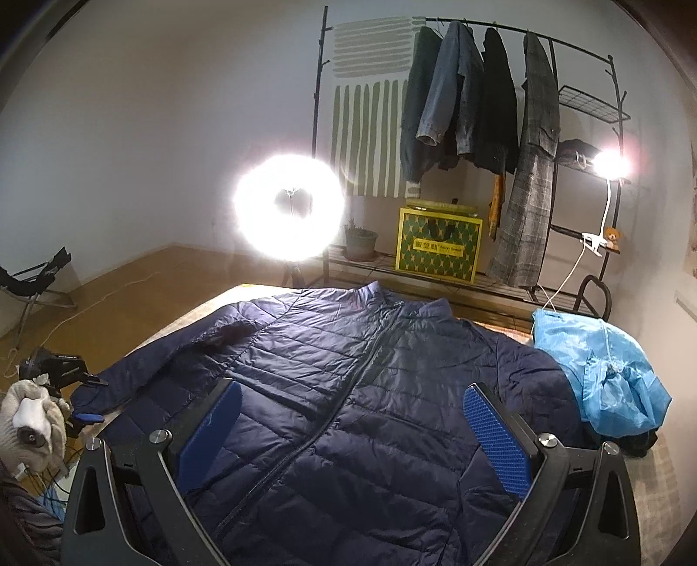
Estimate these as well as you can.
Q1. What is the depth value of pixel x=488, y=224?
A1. approximately 93.3 centimeters

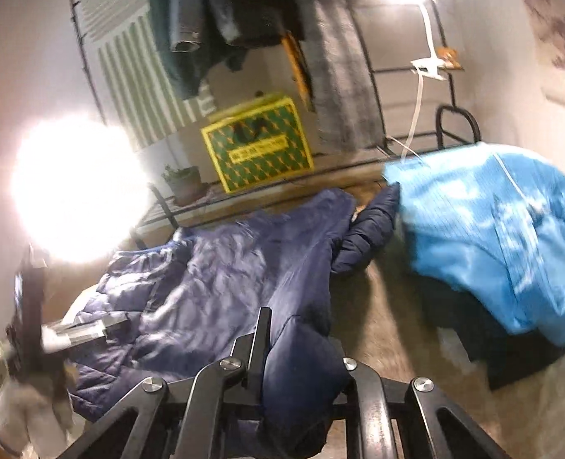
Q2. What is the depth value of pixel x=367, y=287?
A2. approximately 27.4 centimeters

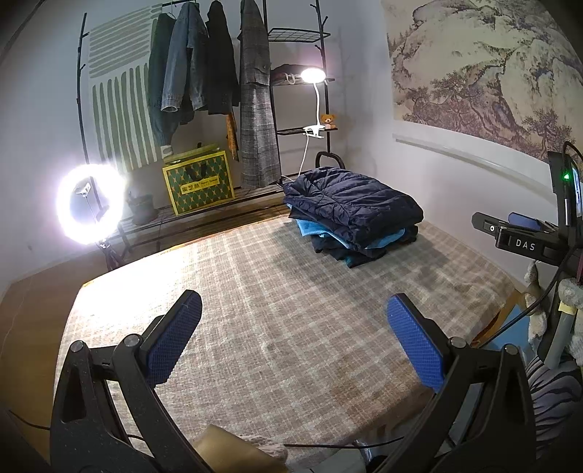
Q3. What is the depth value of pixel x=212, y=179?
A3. approximately 108.5 centimeters

